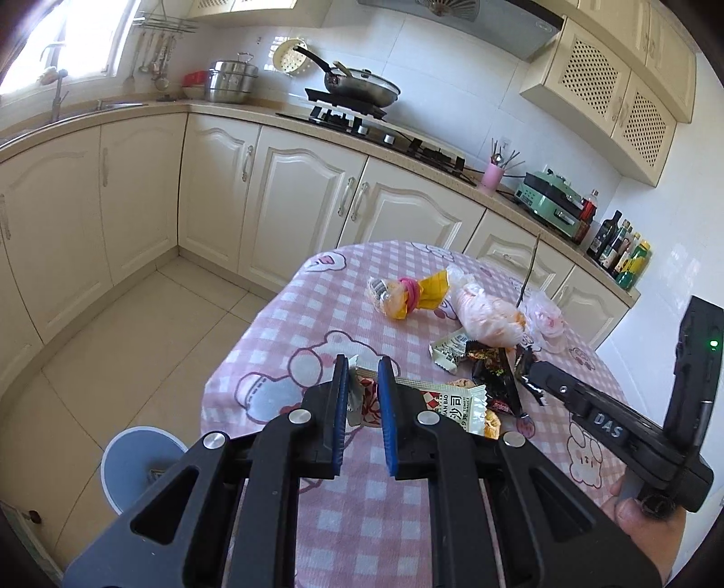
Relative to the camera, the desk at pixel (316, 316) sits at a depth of 9.2 inches.
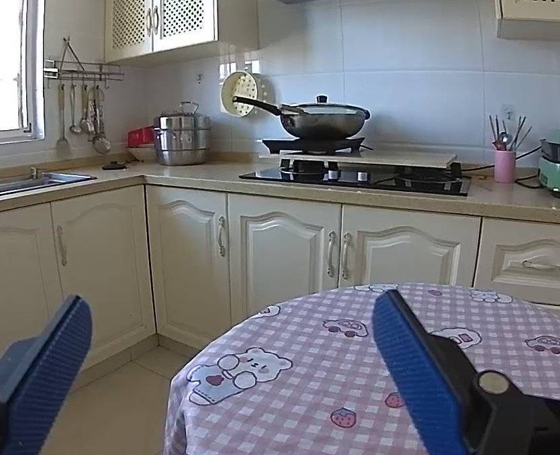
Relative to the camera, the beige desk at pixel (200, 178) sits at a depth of 56.6 inches.
